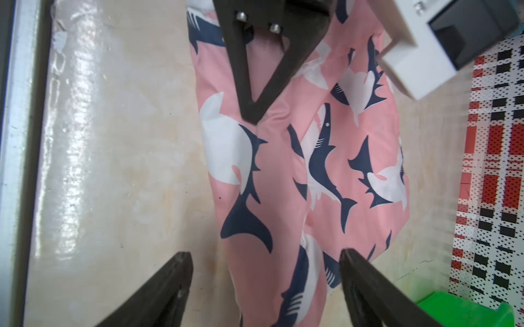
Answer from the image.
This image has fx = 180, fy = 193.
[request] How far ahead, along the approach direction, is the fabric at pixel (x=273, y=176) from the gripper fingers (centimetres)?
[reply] ~6.3 cm
